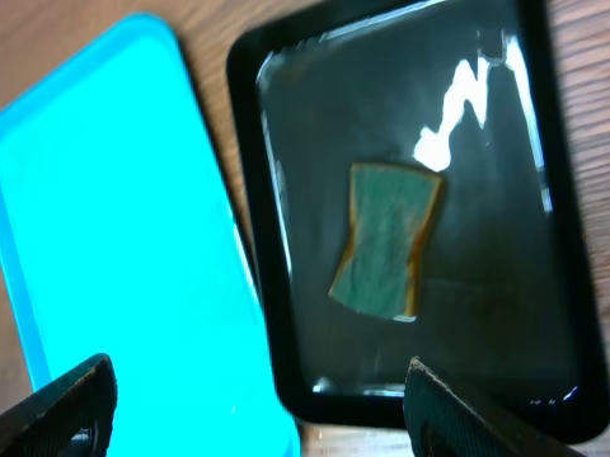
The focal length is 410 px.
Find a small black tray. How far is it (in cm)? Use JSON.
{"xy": [347, 71], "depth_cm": 28.5}
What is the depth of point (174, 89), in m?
0.35
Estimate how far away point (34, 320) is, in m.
0.46
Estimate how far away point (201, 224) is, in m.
0.35
